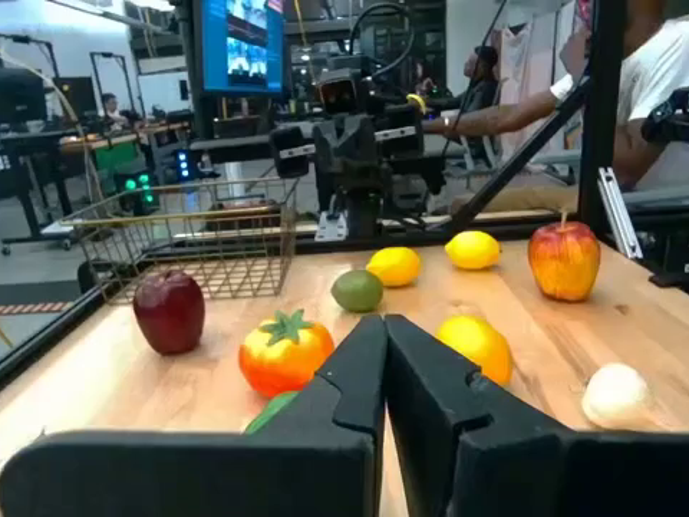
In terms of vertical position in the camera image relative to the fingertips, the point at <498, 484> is further down.
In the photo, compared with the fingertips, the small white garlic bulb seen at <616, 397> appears lower.
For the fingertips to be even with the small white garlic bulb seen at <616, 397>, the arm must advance 16.5 centimeters.
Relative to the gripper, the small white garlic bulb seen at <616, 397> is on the right.
